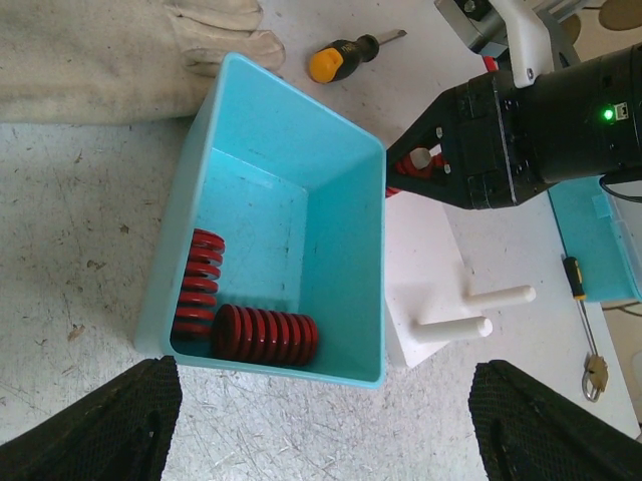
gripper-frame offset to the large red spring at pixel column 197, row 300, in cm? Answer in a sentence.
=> Using the gripper's own axes, the move from the fingertips to the large red spring at pixel column 197, row 300 is 6.3 centimetres to the left, 3.1 centimetres down and 8.2 centimetres forward.
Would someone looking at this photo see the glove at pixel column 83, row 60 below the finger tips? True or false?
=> False.
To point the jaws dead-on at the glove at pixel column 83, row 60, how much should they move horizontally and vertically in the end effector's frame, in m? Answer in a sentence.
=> The sideways and vertical offset from the gripper's axis to the glove at pixel column 83, row 60 is 0.122 metres to the left and 0.072 metres up.
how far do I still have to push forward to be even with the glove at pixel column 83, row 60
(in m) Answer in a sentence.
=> The remaining forward travel before the fingers are even with the glove at pixel column 83, row 60 is 0.137 metres.
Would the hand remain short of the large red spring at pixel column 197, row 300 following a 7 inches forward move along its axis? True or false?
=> False.
